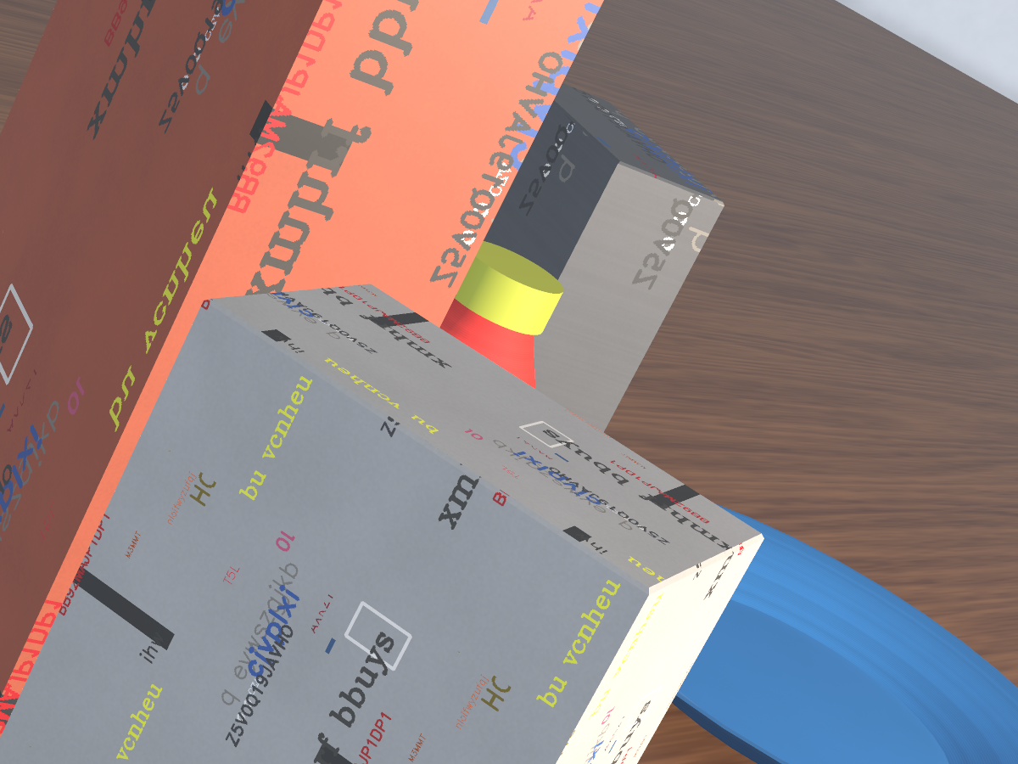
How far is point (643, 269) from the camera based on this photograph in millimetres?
676

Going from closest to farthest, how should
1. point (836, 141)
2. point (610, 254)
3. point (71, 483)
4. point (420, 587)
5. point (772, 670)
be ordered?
1. point (420, 587)
2. point (71, 483)
3. point (610, 254)
4. point (772, 670)
5. point (836, 141)

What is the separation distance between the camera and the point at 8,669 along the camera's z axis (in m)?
0.506

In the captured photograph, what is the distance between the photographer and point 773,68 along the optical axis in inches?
108.58

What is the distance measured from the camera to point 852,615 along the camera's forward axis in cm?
89.7

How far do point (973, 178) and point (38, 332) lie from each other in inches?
88.98

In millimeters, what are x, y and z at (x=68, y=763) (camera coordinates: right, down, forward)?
(-83, 72, 415)

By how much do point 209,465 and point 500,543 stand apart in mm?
58

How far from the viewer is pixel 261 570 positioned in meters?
0.395

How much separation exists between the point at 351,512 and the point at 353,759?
44mm

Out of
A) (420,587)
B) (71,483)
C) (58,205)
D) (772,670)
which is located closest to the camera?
(420,587)

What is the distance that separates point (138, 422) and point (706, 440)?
62.0 centimetres

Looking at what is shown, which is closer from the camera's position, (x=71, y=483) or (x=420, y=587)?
(x=420, y=587)

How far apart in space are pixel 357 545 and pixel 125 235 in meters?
0.154

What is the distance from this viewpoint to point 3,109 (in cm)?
103.3

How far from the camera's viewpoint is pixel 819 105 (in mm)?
2625

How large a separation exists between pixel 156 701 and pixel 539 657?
7.8 cm

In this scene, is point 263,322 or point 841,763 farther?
point 841,763

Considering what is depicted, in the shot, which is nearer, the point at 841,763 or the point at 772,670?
the point at 841,763

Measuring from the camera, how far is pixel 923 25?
14.254 feet

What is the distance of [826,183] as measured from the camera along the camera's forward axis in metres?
2.066

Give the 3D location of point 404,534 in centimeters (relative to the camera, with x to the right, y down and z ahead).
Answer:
(-1.8, 2.6, 38.2)

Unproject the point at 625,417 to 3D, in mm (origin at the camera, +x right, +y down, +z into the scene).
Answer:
(55, 17, 1052)
